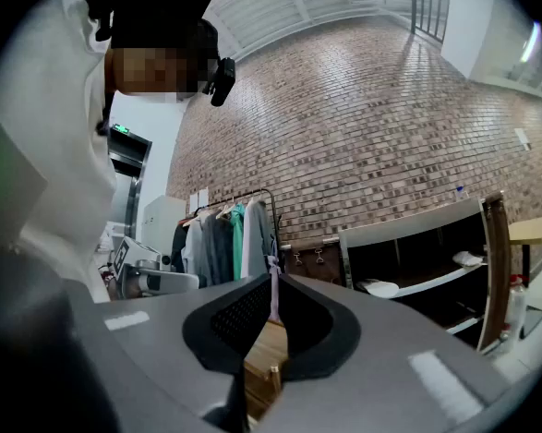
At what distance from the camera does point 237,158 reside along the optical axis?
158.4cm

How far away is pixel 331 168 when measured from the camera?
3.494 feet

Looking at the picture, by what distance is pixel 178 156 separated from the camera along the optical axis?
2404 mm

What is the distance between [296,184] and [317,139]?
0.47 m

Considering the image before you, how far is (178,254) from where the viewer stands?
3.760ft

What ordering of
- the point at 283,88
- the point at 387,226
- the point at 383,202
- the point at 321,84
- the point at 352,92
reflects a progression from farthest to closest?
1. the point at 283,88
2. the point at 321,84
3. the point at 352,92
4. the point at 383,202
5. the point at 387,226

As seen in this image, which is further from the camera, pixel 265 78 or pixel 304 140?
pixel 265 78

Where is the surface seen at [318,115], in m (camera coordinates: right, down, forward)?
(0.466, -1.013, 1.166)

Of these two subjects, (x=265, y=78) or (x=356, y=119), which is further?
(x=265, y=78)

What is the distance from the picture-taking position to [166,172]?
93.90 inches

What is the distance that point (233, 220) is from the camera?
37.51 inches

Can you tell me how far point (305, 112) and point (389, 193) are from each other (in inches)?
45.47

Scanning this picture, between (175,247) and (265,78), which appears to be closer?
(175,247)

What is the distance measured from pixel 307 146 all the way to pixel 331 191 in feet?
1.66

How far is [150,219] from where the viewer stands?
1.70m

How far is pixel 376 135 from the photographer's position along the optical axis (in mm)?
895

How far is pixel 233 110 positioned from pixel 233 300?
248.9 centimetres

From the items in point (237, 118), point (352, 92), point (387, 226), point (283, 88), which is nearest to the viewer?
point (387, 226)

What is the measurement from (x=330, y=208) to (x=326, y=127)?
778mm

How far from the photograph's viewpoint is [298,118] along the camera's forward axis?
4.154ft

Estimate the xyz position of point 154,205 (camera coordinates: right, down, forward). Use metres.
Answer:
(-1.671, -0.138, 1.699)

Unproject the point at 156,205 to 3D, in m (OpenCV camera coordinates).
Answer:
(-1.601, -0.135, 1.665)

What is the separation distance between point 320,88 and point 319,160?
3.213ft
